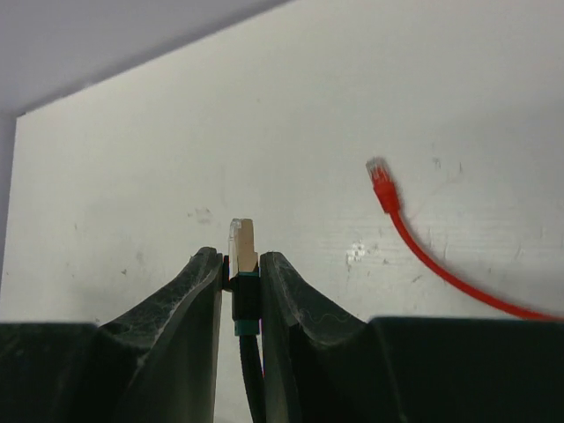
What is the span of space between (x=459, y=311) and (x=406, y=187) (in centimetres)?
9.1

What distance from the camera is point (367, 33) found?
31.7 centimetres

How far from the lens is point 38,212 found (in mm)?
660

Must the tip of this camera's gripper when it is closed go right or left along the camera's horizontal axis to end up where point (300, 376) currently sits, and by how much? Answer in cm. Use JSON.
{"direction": "right", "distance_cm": 1.9}

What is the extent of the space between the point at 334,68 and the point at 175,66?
0.745ft

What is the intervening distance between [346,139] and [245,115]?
0.119 metres

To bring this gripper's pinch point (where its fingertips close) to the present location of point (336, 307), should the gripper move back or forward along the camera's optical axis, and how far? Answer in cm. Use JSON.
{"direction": "back", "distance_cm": 5.8}

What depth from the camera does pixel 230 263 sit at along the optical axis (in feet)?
0.460

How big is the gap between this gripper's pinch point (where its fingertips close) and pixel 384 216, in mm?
172

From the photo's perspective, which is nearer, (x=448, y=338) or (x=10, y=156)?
(x=448, y=338)

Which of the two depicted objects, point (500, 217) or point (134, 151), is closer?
point (500, 217)

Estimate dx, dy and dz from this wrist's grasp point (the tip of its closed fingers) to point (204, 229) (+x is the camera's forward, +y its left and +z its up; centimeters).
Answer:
(25.6, 6.7, -0.1)

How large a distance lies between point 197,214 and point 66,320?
32.8 cm

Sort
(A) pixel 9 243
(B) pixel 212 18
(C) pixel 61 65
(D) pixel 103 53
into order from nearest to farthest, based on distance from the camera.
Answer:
(B) pixel 212 18 → (D) pixel 103 53 → (C) pixel 61 65 → (A) pixel 9 243

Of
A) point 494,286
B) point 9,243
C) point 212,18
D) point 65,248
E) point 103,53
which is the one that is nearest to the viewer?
point 494,286

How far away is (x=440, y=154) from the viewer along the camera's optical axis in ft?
0.904

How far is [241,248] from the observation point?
0.140 metres

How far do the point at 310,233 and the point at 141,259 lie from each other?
9.59 inches

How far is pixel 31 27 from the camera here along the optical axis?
425 mm

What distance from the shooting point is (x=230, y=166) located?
0.391 metres

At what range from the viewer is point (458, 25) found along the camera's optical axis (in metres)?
0.277

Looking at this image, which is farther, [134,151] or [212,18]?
[134,151]

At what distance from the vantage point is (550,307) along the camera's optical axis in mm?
231

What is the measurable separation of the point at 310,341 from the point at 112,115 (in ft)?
1.858

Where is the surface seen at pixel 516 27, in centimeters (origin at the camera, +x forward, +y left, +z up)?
(25.6, -15.0, 11.8)

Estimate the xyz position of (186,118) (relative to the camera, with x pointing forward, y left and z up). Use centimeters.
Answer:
(44.0, 11.2, 10.9)

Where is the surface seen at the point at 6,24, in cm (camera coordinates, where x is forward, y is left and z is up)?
(41.9, 32.4, 22.1)
